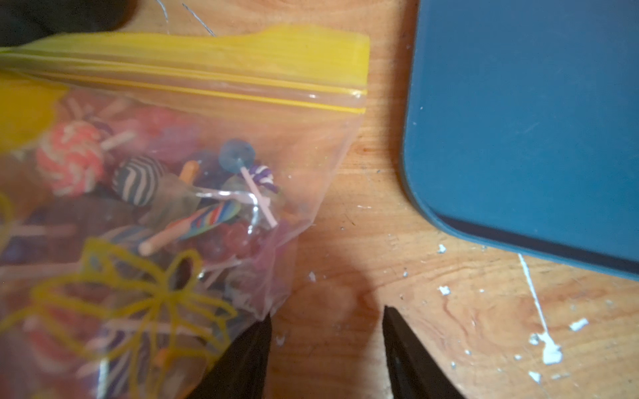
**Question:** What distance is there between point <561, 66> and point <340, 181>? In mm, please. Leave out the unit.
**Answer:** 148

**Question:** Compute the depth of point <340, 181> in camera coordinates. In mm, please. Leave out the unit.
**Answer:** 110

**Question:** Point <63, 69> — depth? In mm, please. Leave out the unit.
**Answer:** 104

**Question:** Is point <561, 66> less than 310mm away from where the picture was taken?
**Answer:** yes

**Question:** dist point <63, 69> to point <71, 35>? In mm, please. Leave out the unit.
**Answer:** 18

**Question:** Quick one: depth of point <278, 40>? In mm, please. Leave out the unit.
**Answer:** 122

